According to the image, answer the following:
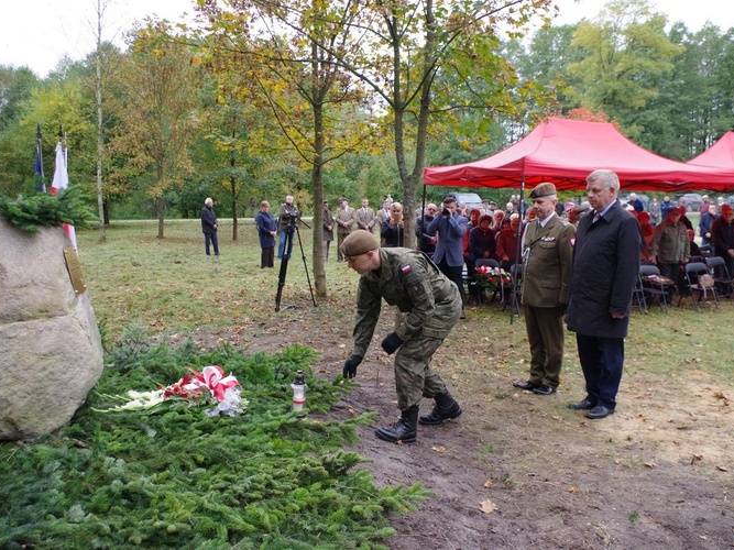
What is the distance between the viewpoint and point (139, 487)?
2.97 meters

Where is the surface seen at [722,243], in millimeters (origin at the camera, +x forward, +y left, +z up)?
(12108, -7129, 629)

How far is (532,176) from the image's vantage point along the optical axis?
1019 cm

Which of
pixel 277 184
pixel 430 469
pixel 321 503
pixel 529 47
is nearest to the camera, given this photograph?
pixel 321 503

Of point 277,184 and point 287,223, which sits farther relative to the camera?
point 277,184

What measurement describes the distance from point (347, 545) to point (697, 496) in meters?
2.48

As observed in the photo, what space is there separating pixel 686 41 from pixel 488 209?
47319 mm

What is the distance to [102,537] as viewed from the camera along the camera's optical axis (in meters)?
2.68

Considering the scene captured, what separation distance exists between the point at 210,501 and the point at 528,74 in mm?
56181

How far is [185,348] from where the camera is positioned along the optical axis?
545 cm

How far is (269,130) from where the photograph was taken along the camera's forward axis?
32.6ft

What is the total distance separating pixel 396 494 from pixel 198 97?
21.1 metres

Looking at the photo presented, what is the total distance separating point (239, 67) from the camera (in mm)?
8563

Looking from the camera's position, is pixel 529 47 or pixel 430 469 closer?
pixel 430 469

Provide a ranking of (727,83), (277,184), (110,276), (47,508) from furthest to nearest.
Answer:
1. (727,83)
2. (277,184)
3. (110,276)
4. (47,508)

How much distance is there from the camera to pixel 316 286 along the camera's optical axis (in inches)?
414

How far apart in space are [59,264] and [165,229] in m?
27.6

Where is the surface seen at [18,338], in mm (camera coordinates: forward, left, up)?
(3155, 1813, -329)

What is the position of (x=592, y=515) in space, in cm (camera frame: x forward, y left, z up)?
(372, -139, -148)

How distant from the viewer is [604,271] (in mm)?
5174

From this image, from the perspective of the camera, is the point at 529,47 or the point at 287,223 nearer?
the point at 287,223

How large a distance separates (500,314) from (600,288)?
16.4ft

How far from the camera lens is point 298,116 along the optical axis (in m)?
10.1
